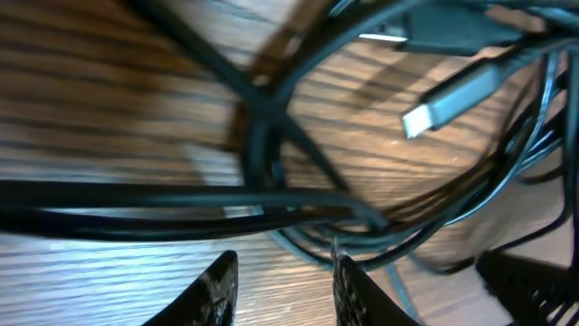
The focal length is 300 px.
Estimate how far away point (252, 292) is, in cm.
12.3
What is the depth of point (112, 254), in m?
0.088
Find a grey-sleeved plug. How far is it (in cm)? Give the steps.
Pixel: (469, 87)
Edge pixels: (441, 83), (461, 114)
Apparent size = sqrt((461 - 441)^2 + (114 - 83)^2) = 37 px
True size ≈ 1.3 cm
Depth = focal length * true size / apparent size = 300 * 1.3 / 37 = 10.5 cm
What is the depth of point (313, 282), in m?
0.136
